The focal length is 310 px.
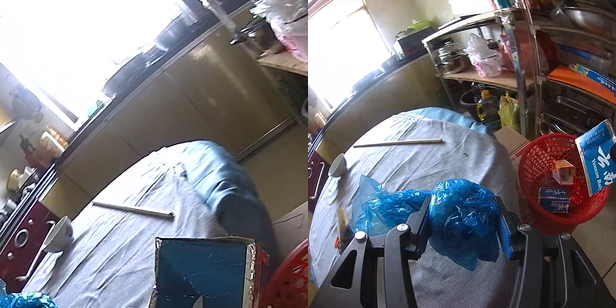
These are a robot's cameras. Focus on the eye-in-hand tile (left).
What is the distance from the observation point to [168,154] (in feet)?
2.394

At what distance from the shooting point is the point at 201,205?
0.374 m

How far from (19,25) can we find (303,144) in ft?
7.165

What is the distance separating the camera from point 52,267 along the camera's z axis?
806mm

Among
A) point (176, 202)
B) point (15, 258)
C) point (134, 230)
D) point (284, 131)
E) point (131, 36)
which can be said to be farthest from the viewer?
point (131, 36)

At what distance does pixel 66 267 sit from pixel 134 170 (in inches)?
12.63

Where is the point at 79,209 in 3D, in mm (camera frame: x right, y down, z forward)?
(-436, 311, 1763)

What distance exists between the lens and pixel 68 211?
1674mm

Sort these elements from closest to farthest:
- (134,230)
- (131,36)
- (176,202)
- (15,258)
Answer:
1. (176,202)
2. (134,230)
3. (15,258)
4. (131,36)

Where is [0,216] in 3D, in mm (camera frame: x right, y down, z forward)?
(-857, 294, 1540)

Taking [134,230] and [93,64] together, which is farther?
[93,64]

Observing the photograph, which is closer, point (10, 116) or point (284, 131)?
point (284, 131)

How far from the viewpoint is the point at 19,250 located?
1.211m

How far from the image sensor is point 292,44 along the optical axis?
571mm

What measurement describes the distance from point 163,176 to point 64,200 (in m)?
1.225

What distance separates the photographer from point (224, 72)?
157.9 centimetres

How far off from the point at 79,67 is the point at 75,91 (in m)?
0.201

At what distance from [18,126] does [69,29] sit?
860mm

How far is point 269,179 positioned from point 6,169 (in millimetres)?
1965

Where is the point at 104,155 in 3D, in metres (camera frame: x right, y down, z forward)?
(-0.295, 0.002, 1.835)

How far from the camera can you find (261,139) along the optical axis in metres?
1.691

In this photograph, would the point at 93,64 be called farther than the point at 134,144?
Yes

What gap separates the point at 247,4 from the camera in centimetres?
146.5
